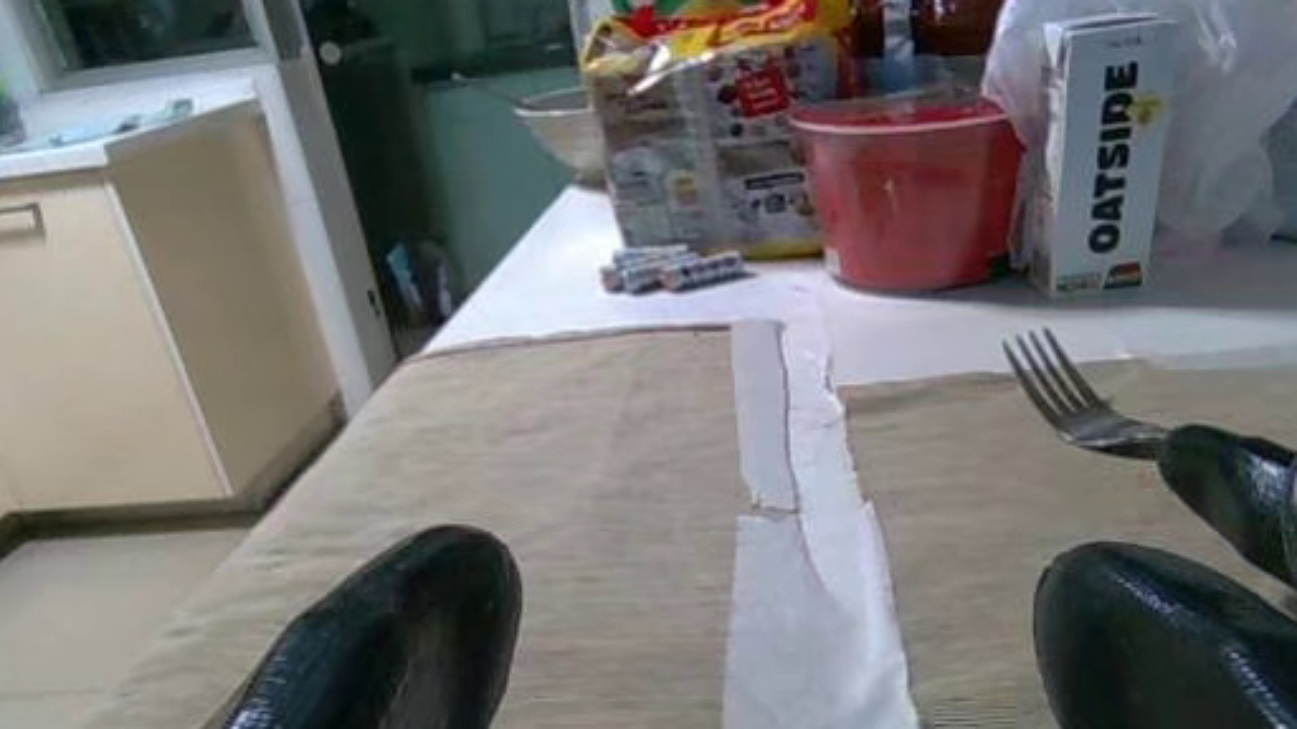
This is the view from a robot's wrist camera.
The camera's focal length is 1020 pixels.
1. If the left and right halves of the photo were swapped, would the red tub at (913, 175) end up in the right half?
no
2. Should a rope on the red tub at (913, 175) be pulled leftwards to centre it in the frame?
yes
